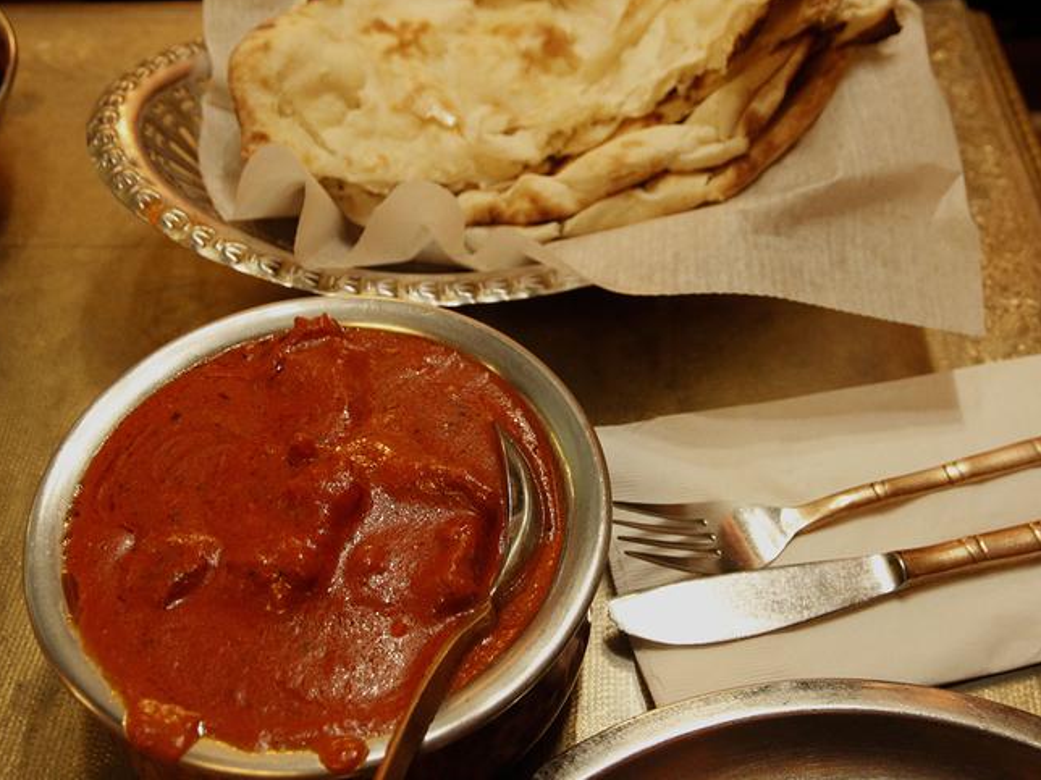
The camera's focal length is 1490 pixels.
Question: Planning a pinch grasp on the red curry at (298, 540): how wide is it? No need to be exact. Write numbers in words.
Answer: fourteen centimetres

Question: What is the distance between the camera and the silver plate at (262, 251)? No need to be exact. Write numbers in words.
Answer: fifty-eight centimetres

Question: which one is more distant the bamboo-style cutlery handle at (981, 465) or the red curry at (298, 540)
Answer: the bamboo-style cutlery handle

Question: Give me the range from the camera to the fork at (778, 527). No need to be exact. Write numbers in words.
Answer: fifty-one centimetres

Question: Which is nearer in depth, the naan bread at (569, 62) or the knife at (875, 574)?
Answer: the knife

